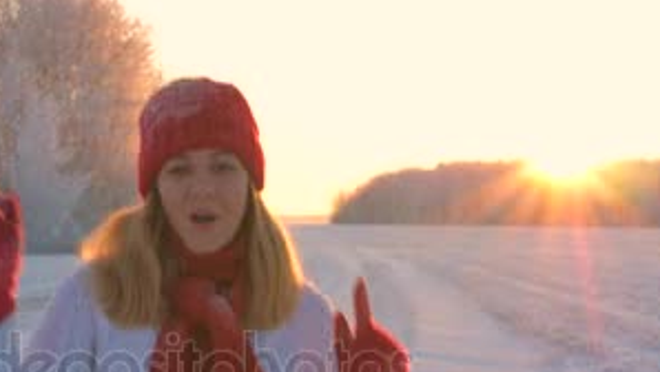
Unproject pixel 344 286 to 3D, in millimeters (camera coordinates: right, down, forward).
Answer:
(187, 1391, 13168)

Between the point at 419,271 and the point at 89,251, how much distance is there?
16.2 metres

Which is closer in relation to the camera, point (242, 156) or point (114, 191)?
point (242, 156)

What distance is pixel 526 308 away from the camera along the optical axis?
1192cm

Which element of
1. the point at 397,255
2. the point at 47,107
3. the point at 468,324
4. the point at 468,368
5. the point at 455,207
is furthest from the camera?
the point at 455,207

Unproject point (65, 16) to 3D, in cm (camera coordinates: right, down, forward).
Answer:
(-937, -604, 3302)

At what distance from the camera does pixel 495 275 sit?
56.1 feet

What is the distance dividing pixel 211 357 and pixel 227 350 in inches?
1.2

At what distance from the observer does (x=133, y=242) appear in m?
1.80

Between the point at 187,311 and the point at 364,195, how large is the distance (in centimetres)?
5651

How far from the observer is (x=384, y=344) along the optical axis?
1771 mm

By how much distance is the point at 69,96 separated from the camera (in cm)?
3230

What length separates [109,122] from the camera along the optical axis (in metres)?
32.6

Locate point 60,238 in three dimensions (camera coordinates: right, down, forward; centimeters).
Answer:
(-813, 156, 2794)

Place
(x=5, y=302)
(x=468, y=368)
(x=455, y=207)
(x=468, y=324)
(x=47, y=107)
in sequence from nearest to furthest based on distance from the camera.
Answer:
(x=5, y=302), (x=468, y=368), (x=468, y=324), (x=47, y=107), (x=455, y=207)

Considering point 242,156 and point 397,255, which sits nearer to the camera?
point 242,156

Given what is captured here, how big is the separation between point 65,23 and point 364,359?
33.1 metres

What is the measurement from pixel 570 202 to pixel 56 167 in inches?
1158

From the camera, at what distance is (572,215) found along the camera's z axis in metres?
48.5

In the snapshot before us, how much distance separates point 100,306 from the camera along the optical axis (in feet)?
5.69

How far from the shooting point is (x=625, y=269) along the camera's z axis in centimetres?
1838

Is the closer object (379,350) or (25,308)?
(379,350)

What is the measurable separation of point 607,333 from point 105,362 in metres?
8.65
